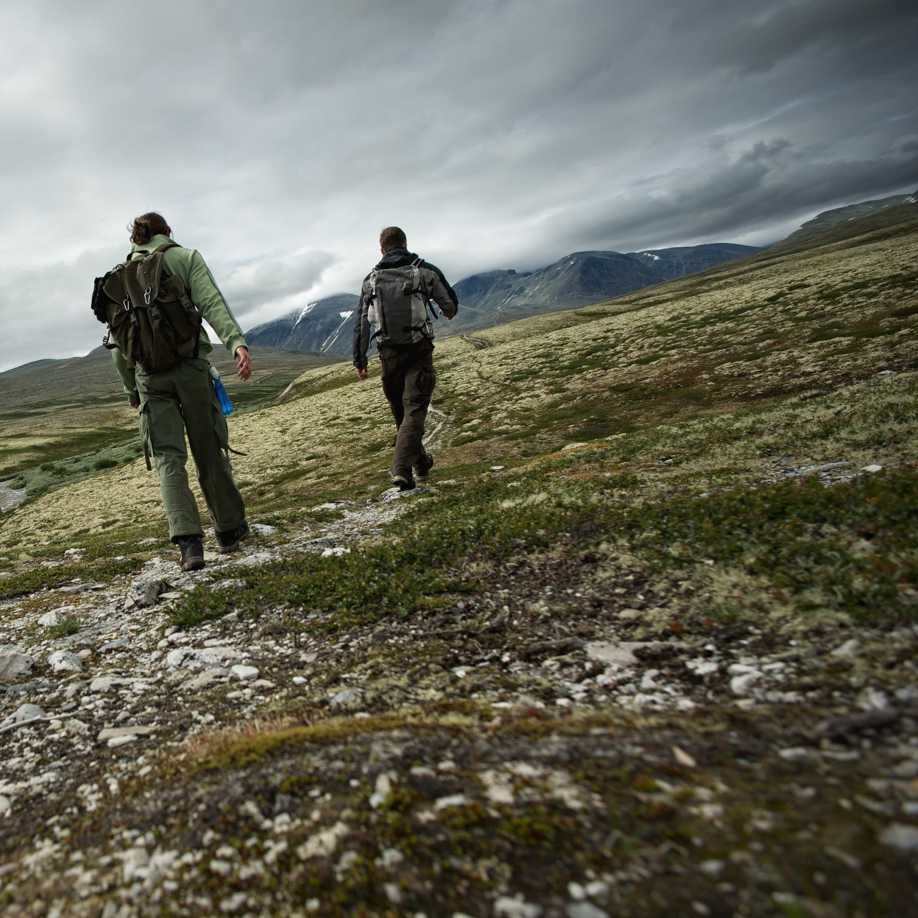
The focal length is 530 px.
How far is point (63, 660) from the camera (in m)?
5.004
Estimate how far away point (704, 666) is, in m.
3.521
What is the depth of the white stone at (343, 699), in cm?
376.8
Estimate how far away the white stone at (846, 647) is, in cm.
317.0
